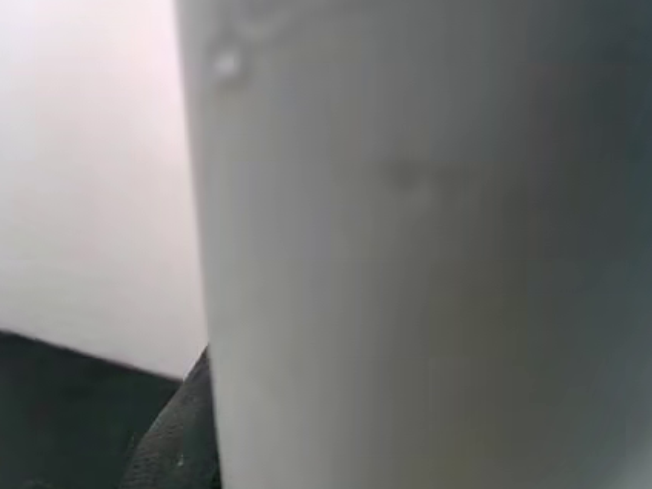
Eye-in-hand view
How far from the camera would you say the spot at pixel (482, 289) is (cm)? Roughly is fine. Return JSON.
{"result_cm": 12}
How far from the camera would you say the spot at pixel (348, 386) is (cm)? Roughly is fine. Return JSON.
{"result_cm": 13}
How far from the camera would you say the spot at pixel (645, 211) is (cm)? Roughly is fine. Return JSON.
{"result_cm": 13}
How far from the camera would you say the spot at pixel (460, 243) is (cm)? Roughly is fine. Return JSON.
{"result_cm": 13}
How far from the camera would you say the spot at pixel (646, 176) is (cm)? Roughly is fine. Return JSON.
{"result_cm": 13}
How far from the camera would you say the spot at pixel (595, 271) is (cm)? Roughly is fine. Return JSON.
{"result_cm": 12}
